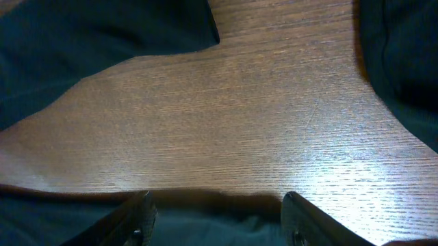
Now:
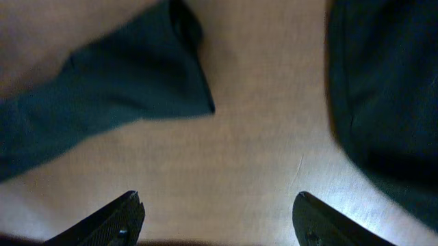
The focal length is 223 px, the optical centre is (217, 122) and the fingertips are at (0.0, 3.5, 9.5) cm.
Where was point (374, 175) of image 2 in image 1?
[405, 112]
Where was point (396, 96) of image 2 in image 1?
out of view
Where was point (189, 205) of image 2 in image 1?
[192, 151]
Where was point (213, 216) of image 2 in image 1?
[219, 162]
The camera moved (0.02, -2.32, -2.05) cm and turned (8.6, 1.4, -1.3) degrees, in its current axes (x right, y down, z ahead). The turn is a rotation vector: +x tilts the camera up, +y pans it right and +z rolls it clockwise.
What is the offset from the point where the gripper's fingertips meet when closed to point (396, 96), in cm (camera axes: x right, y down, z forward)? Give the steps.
Match in image 1: out of view, so can't triangulate
Depth by eye: about 15.3 cm
Right of the camera: about 12.5 cm
Down from the camera: about -1.8 cm
From the fingertips = (right, down, depth) - fingertips = (12.5, -1.8, 15.3) - (0.0, 3.5, 9.5) = (12.5, -5.3, 5.8) cm
Is that point where the fingertips would close? no
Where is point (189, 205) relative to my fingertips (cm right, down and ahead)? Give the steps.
Match in image 1: (192, 151)
Lens distortion: small
Corrected for the turn = (192, 151) rotated by (-8.6, -1.4, 1.3) degrees = (185, 185)
Shift in y = 185 - 205 = -20 px
Pixels from centre = 185 - 122 = 63 px
Depth = (focal length * move down - pixels from centre * move ahead) / shift = (223 * (-2.32) - 63 * (-2.05)) / (-20) = (-517.36 - (-129.15)) / (-20) = -388.21 / (-20) = 19.4 cm
Right of the camera = (x - centre x) * depth / focal length = (189 - 217) * 19.4 / 223 = -2.4 cm
Down from the camera = (y - centre y) * depth / focal length = (205 - 122) * 19.4 / 223 = 7.2 cm
From the fingertips = (right, down, depth) - fingertips = (-2.4, 7.2, 19.4) - (0.0, 3.5, 9.5) = (-2.4, 3.7, 9.9) cm
Is that point where the fingertips would close? no
